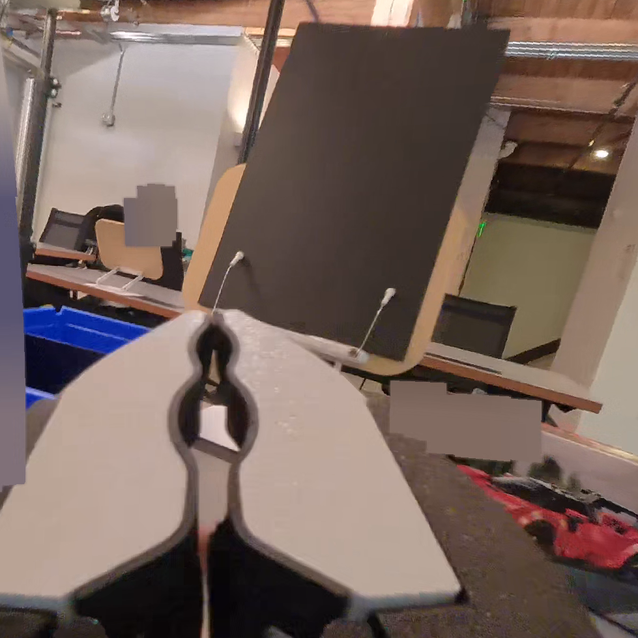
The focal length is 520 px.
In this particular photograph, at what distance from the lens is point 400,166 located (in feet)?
2.333

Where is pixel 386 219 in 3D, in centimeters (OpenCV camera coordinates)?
(7.5, -12.0, 69.6)

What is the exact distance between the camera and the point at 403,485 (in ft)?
0.267

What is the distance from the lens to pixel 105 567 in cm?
6.1

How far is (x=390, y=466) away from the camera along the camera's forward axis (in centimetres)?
8.4

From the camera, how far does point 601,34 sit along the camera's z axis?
4969mm

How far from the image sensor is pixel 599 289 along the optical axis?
5.007 metres

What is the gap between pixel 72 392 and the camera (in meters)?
0.089

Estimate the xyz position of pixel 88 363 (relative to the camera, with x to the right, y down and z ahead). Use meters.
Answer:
(-0.301, 0.060, 0.634)

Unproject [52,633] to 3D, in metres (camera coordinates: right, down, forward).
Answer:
(-0.030, 0.036, 0.053)

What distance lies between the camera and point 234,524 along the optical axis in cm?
7.0

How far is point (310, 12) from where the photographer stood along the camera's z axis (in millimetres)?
4629
